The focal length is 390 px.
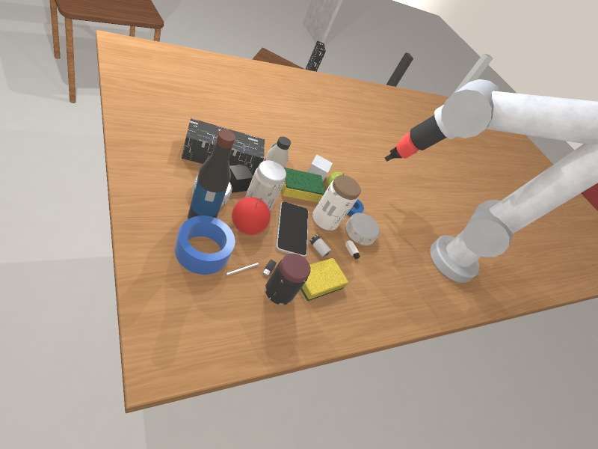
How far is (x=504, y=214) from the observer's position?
886mm

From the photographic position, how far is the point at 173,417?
124.2 centimetres

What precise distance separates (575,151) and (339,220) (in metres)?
0.502

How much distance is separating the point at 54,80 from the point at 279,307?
6.420ft

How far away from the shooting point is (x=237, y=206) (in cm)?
81.3

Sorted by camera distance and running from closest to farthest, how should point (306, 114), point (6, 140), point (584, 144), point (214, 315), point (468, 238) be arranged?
point (214, 315) → point (584, 144) → point (468, 238) → point (306, 114) → point (6, 140)

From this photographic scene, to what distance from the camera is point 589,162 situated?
2.445 ft

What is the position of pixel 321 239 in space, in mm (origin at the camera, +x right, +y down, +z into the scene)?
(53, 36, 894)

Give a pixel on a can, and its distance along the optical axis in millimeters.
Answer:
(362, 229), 956 millimeters

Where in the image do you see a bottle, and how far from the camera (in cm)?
[213, 178], 71.4 cm

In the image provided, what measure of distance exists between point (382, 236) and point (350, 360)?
0.800 meters

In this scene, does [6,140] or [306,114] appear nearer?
[306,114]

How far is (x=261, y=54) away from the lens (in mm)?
2063

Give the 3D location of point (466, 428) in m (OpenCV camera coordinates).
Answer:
(0.702, 0.856, 1.618)

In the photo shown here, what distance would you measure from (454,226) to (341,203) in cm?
48.3

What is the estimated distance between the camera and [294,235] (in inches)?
35.21

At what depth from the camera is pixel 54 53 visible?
2086 millimetres

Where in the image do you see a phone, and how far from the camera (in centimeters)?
(292, 229), 90.4 centimeters

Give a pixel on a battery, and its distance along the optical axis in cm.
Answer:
[320, 245], 88.4 cm

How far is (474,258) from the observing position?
983mm

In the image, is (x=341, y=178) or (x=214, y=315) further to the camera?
(x=341, y=178)
